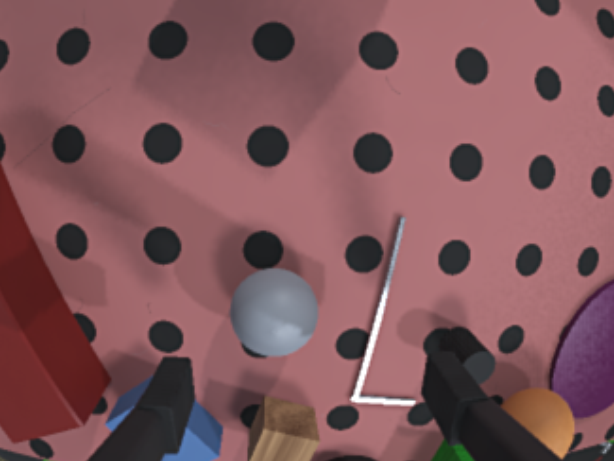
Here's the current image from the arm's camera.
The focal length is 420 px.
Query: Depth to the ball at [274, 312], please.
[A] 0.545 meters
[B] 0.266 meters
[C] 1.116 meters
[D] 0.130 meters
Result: D
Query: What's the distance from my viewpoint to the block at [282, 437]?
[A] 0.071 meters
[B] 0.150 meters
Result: B
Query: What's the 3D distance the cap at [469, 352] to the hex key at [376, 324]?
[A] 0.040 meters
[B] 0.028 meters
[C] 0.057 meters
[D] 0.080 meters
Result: A
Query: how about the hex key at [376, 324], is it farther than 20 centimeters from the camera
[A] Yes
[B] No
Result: B
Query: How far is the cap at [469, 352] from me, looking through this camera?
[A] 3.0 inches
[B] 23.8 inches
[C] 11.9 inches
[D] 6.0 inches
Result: D
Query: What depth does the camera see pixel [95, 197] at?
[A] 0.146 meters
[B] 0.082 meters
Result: A
